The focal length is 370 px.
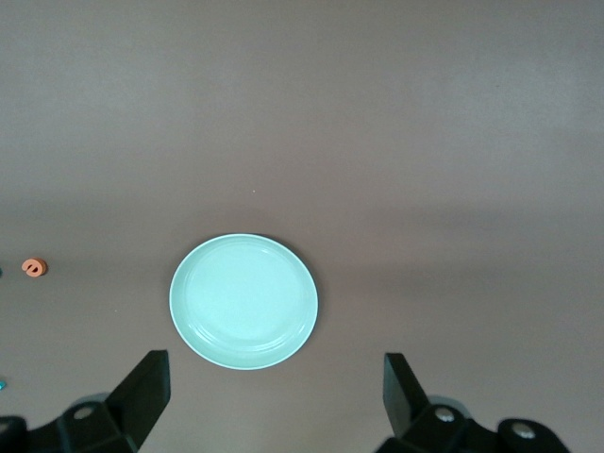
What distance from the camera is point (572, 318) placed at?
0.520 m

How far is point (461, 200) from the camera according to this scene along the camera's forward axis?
0.479 m

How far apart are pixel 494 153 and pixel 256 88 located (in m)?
0.312

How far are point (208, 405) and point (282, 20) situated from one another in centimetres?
54.5

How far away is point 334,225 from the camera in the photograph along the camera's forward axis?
0.486 metres

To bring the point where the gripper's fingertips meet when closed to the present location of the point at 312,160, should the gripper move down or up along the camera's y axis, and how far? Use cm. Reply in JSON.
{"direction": "up", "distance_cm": 14.5}

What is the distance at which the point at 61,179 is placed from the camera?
1.538 feet

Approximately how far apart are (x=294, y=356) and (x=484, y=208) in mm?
335

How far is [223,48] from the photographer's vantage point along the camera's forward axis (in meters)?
0.432

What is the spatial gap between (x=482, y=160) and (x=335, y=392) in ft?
1.278

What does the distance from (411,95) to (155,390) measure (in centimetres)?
42.6

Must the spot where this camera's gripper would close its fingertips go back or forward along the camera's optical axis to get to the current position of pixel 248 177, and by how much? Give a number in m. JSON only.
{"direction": "forward", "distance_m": 0.306}

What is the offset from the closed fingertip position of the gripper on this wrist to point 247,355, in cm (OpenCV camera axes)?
(-7.0, 12.1, 35.4)

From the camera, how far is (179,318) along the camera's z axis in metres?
0.499

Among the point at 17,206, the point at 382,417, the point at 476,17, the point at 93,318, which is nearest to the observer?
the point at 476,17

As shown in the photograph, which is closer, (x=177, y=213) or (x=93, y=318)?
(x=177, y=213)

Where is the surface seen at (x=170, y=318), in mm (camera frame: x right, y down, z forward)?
(-191, 129, 519)

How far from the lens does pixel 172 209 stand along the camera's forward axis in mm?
480

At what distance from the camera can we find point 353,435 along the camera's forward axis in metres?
0.569

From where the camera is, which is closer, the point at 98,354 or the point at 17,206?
the point at 17,206

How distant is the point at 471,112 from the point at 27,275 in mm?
629

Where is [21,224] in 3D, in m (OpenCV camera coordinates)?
(-0.378, -0.005, 0.483)

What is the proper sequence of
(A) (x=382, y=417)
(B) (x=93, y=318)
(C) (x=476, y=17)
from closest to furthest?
(C) (x=476, y=17) < (B) (x=93, y=318) < (A) (x=382, y=417)

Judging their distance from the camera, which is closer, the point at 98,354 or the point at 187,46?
the point at 187,46

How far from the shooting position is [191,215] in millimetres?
482

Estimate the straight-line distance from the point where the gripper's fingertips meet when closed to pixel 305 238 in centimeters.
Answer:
33.0

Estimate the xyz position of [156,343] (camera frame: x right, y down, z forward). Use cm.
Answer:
(-21.5, 16.9, 52.9)
